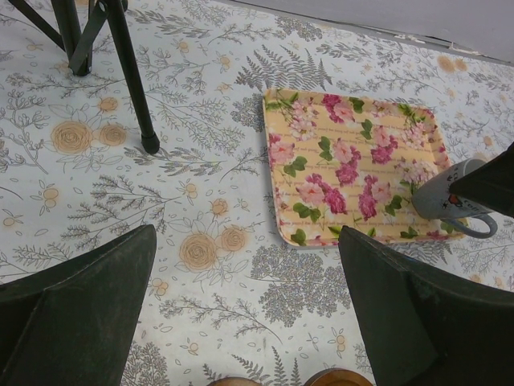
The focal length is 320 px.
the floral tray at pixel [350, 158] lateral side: Right
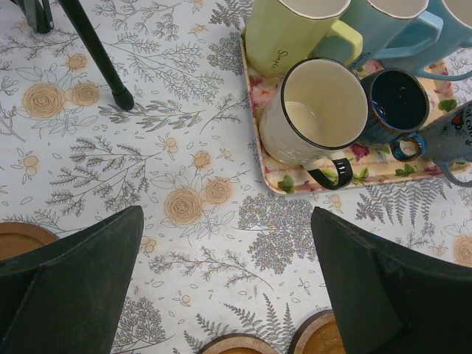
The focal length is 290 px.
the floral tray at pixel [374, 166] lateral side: Right
